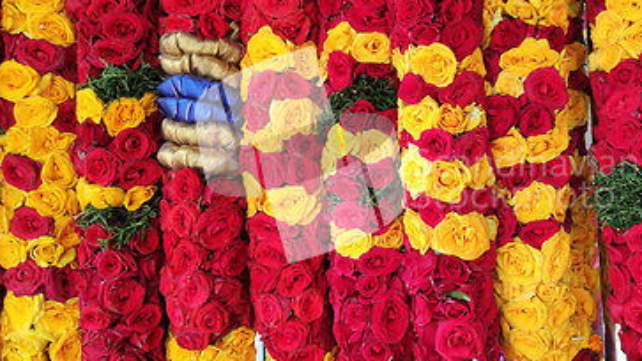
The yellow rose @ (x=464, y=236) vs the yellow rose garland @ (x=48, y=149), which is nearer the lens?
yellow rose
Where along the depth axis is the yellow flower cluster @ (x=549, y=296), counting from the camera (centimetres)? Just the number.
65
Estimate the distance between the camera and pixel (x=462, y=115). Measure in centimetres. Just the number.
62
How far from the camera would you say the red flower cluster @ (x=204, y=259) is (centimetres)? Just the number.
67
How far back from the lens is pixel (x=149, y=64) (centimetres)? Just the number.
70
What's the z-distance of pixel (x=313, y=282) from the camera (centimetres)? Just the number.
67
